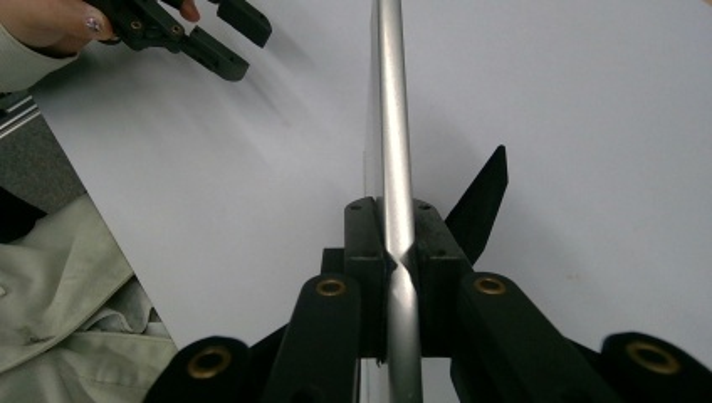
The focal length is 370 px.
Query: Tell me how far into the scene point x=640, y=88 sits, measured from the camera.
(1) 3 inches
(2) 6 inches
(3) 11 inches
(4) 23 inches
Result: 3
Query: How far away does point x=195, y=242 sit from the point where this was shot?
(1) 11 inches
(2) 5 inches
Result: 1
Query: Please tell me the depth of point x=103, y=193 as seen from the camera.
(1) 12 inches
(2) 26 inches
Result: 1
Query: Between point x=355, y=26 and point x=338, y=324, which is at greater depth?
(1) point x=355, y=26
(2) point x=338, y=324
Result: 1
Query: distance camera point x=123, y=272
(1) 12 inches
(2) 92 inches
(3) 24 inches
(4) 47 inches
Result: 1
